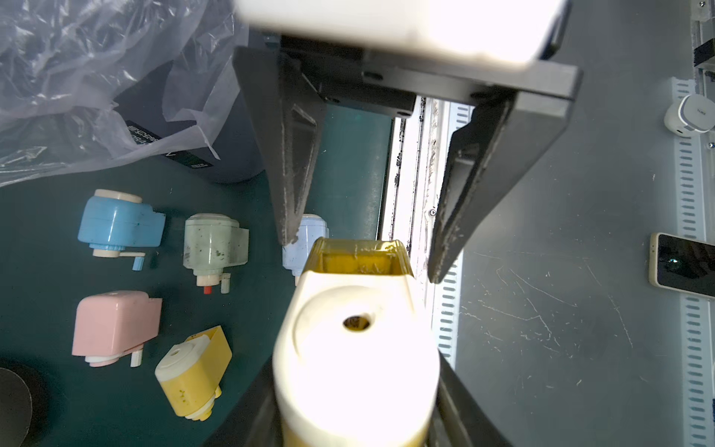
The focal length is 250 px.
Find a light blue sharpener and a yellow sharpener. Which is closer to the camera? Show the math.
Light blue sharpener: at (120, 224), depth: about 31.8 cm
Yellow sharpener: at (190, 371), depth: about 28.2 cm
Depths: 28.2 < 31.8
Answer: yellow sharpener
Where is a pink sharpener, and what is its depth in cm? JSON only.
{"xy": [117, 317], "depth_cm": 30.0}
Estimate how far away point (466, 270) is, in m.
0.380
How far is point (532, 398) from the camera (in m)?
0.357
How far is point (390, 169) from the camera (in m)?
0.404
